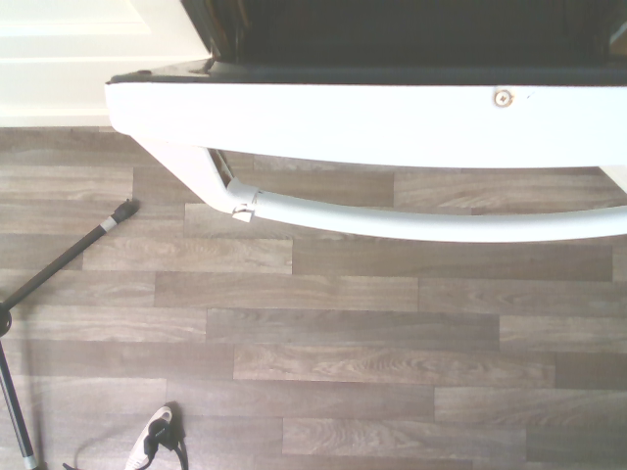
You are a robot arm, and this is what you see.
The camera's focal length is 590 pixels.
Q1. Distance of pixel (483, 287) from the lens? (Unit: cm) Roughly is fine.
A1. 111 centimeters

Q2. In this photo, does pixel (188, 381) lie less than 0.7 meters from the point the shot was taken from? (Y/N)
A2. N

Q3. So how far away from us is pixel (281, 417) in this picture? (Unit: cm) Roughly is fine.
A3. 110 centimeters

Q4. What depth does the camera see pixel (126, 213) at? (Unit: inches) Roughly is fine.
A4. 44 inches

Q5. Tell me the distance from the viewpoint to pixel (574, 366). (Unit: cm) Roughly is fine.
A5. 110 centimeters

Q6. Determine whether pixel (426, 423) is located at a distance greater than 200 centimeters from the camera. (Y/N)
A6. N

